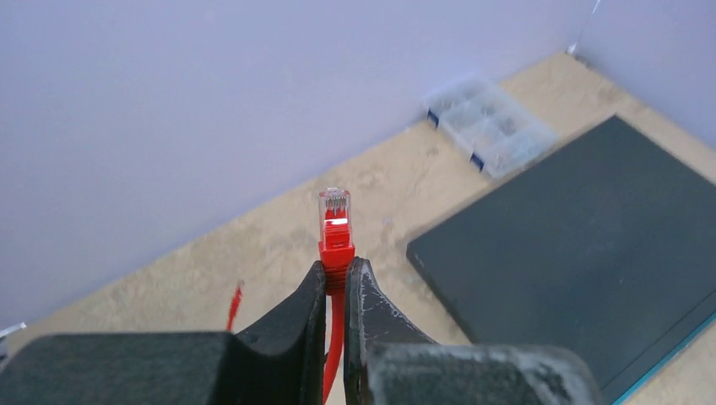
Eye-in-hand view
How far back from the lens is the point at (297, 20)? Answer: The point at (297, 20) lies at roughly 0.412 m from the camera.
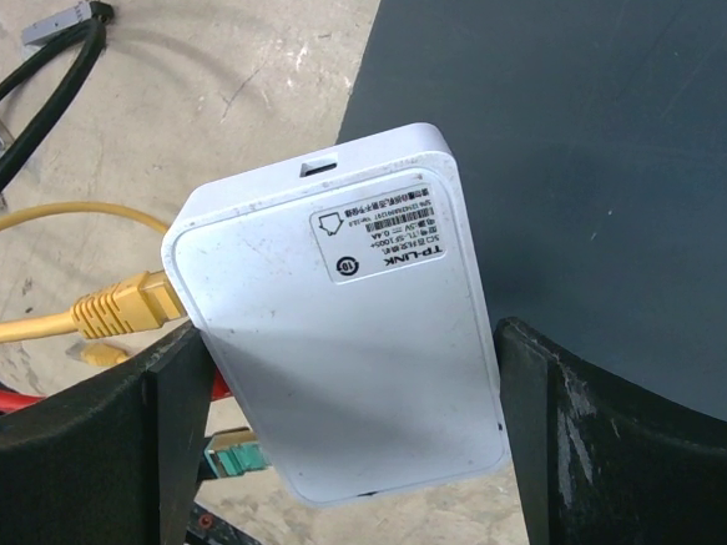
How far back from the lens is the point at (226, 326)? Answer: The point at (226, 326) lies at roughly 0.131 m from the camera.
